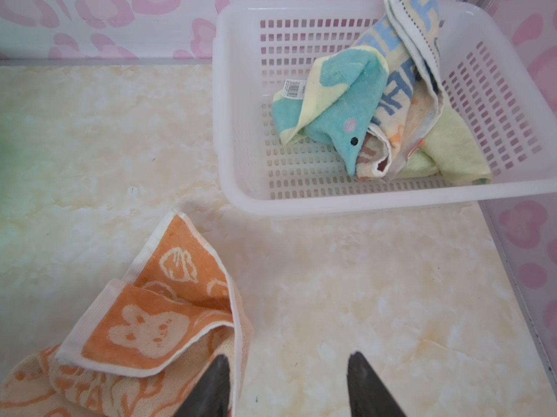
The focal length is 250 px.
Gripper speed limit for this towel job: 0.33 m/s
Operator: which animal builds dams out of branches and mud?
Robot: the beaver
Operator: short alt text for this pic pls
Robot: Gripper near an orange towel and a basket of cloths
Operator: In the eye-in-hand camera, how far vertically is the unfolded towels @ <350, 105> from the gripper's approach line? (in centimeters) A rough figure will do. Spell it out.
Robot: Up: seven centimetres.
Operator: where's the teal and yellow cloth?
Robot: inside the white basket
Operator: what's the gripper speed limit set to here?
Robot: The gripper speed limit is 0.33 m/s.
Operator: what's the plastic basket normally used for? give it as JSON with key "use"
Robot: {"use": "holding and storing small items"}
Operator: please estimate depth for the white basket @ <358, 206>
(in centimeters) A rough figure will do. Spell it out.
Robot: Twenty-one centimetres.
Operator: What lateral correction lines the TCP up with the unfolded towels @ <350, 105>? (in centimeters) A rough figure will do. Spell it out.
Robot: Right: eight centimetres.
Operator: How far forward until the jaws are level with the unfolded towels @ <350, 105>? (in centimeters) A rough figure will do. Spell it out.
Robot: Twenty-six centimetres.
